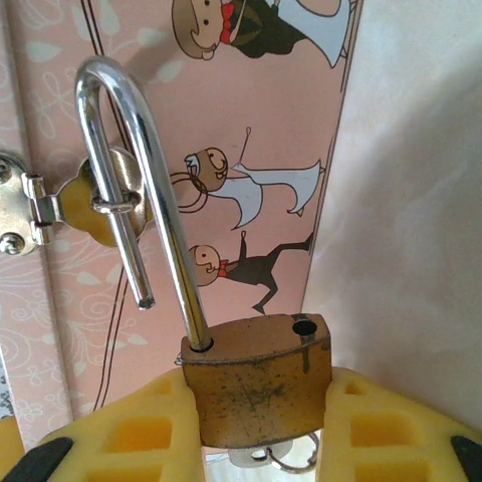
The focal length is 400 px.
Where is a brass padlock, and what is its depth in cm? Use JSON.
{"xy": [258, 386], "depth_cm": 7.9}
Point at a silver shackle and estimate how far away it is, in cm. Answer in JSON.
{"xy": [99, 72], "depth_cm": 6.7}
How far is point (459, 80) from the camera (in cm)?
6.5
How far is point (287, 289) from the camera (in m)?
0.121
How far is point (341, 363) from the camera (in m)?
0.106
